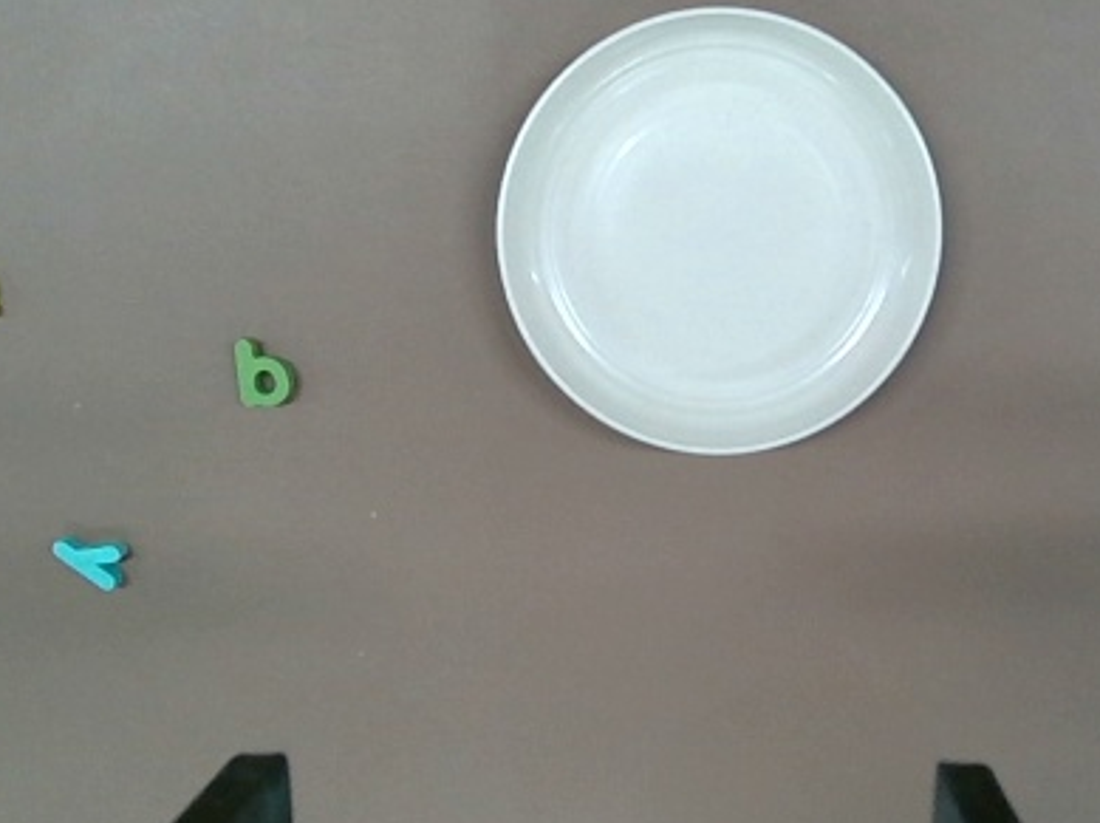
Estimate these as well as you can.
Question: Could you tell me the width of the plate, in centimetres? Return JSON.
Answer: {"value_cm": 19.7}

Question: Looking at this photo, what's the depth of the plate, in centimetres? Return JSON.
Answer: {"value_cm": 50.2}

